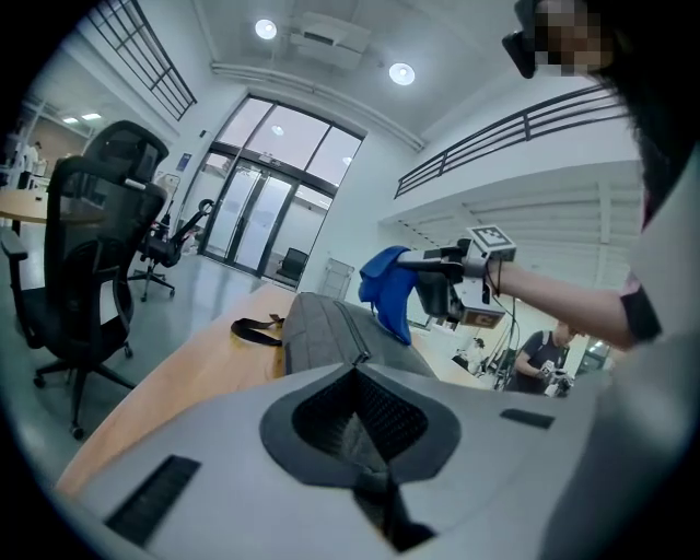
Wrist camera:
**Question:** Give me the direct distance from the surface at x=261, y=333 to the surface at x=316, y=141.
A. 8.6 ft
B. 4.7 ft
C. 15.8 ft
**Answer:** C.

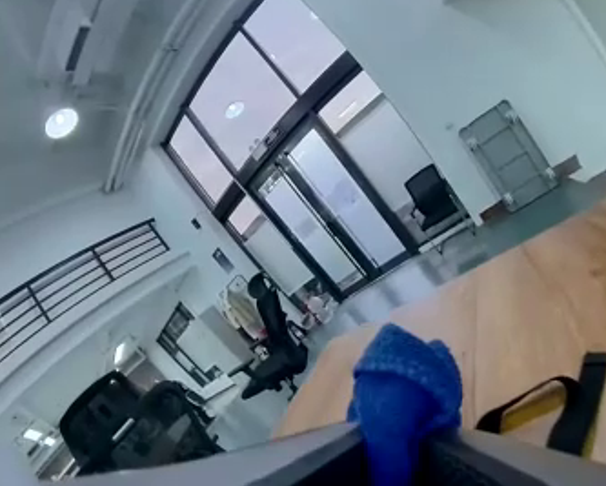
**Question:** Give me the direct distance from the surface at x=195, y=224 to the surface at x=494, y=195.
A. 35.1 ft
B. 23.5 ft
C. 10.6 ft
D. 15.8 ft
**Answer:** D.

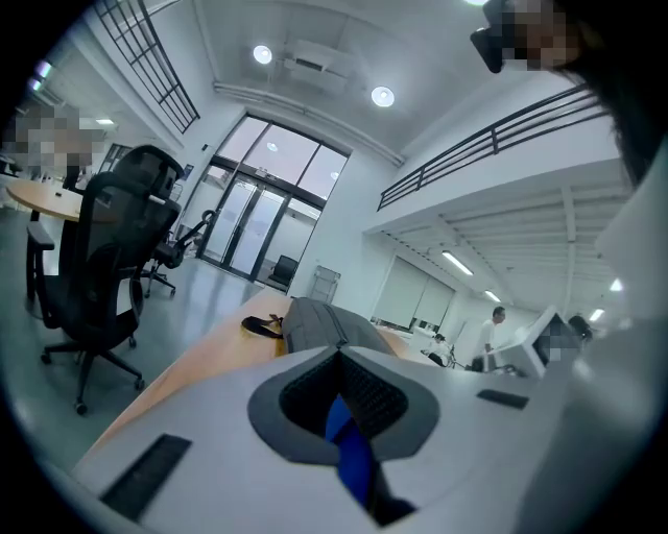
**Question:** Give me the direct distance from the surface at x=353, y=167 to the surface at x=410, y=249.
A. 9.7 ft
B. 17.2 ft
C. 30.7 ft
**Answer:** A.

